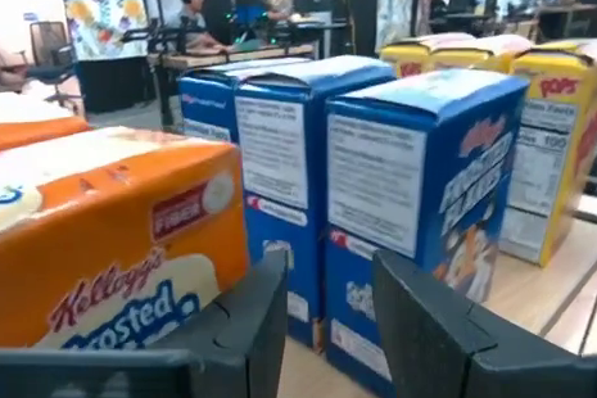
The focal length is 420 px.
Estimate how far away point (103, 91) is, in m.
4.75
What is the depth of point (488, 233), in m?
0.17
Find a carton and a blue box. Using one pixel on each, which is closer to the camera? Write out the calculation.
Carton: pixel (569, 67), depth ≈ 20.5 cm
Blue box: pixel (281, 96), depth ≈ 15.0 cm
Compare the depths: 15.0 < 20.5
Closer: blue box
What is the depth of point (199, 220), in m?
0.09
